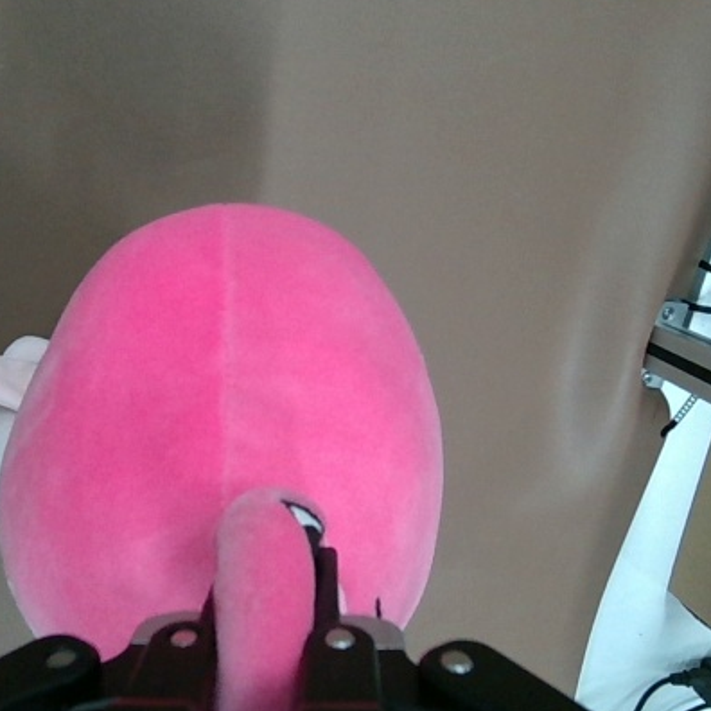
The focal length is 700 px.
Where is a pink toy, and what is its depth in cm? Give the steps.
Pixel: (230, 372)
Edges: (33, 626), (419, 354)
Apparent span = sqrt((419 - 33)^2 + (626 - 354)^2) = 472 px
Real span: about 12.7 cm
Distance = focal length * real span / apparent span = 700 * 12.7 / 472 = 18.8 cm
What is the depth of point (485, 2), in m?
0.477
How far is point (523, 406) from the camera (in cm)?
59.7
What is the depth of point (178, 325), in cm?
18.1
